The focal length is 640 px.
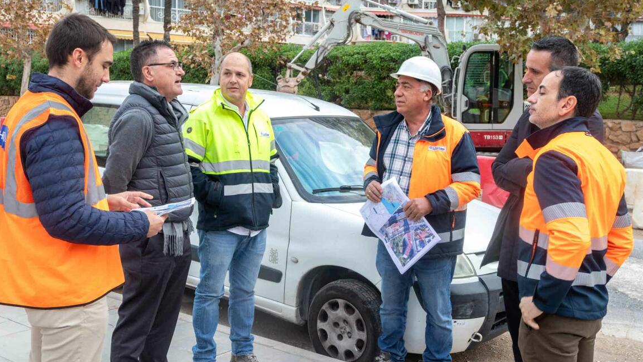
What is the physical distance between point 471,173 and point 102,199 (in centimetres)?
228

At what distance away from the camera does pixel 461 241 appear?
402 centimetres

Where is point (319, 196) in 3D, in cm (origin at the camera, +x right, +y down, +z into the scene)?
(-1, 11, 461)

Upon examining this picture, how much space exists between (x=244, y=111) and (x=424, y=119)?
45.6 inches

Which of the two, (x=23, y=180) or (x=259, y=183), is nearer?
(x=23, y=180)

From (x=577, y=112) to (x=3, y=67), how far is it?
3083cm

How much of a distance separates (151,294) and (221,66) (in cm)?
158

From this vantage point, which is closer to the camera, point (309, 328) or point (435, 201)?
point (435, 201)

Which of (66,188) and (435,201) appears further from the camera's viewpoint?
(435,201)

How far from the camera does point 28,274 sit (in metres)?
2.36

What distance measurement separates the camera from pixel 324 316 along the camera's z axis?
446 centimetres

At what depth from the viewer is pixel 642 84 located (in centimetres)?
1496

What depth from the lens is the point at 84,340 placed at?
8.13ft

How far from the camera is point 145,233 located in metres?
2.57

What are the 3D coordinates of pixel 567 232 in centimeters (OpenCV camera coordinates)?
(95, 20, 249)

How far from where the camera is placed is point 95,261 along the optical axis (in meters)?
2.50

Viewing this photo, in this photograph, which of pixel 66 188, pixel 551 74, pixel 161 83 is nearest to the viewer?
pixel 66 188

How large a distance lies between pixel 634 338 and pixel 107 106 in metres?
4.95

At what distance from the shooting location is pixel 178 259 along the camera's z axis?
3.50 metres

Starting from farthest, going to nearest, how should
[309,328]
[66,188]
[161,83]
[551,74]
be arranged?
[309,328] → [161,83] → [551,74] → [66,188]

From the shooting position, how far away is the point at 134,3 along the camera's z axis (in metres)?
23.2

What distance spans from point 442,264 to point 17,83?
2929cm

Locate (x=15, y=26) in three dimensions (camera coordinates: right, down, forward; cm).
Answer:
(-1131, -573, 2353)
